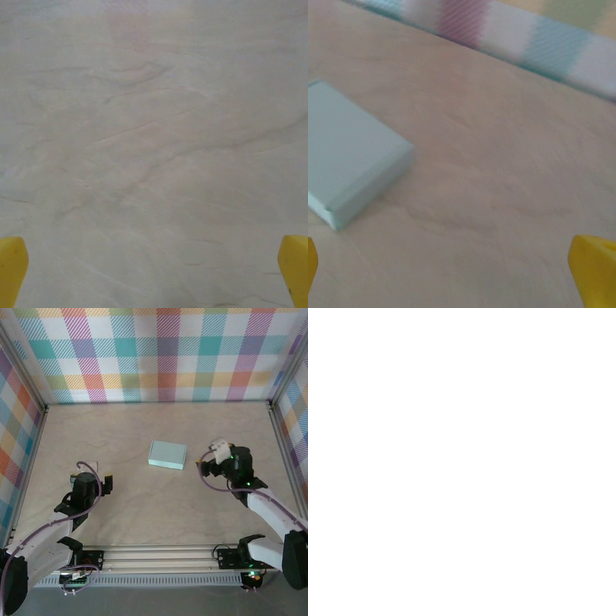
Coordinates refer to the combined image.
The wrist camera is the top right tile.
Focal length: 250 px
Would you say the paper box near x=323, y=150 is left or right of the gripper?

Hmm, left.

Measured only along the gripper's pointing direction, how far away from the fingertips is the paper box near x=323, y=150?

150 millimeters along the approach axis.

